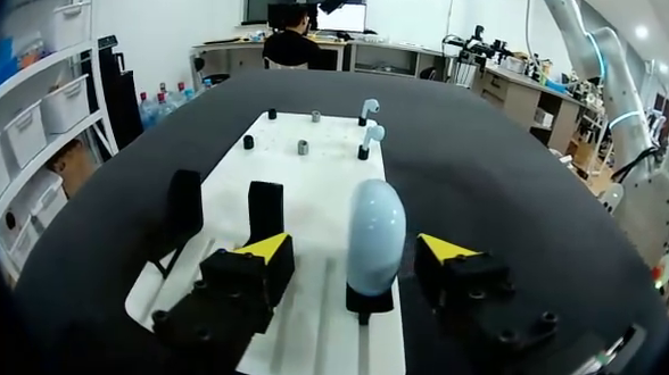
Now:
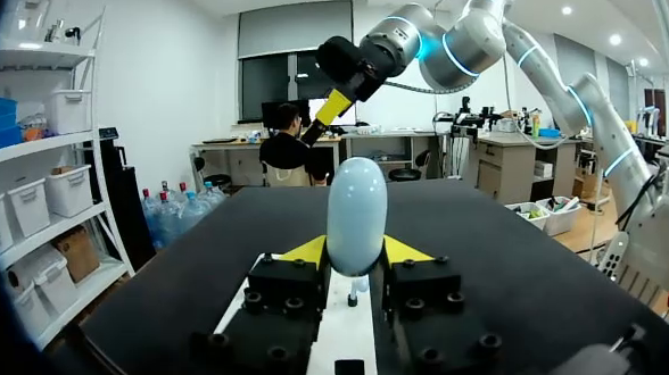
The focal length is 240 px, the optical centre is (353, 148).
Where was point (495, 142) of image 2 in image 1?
[502, 75]
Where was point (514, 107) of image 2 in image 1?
[528, 48]
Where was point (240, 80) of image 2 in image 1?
out of view
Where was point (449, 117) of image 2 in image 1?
[460, 42]
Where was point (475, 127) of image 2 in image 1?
[484, 56]
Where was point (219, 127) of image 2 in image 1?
[221, 30]
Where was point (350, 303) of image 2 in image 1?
[362, 156]
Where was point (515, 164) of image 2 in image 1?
[518, 103]
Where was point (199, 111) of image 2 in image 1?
[202, 14]
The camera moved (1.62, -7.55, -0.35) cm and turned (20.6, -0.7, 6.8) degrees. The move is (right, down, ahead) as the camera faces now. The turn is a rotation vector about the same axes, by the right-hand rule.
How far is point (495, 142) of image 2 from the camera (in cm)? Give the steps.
Match in image 1: (502, 75)
Lens distortion: too large to triangulate
Estimated depth ≈ 158.6 cm
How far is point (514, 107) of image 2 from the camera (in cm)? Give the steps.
Match in image 1: (528, 48)
Lens distortion: too large to triangulate
Estimated depth ≈ 267.2 cm
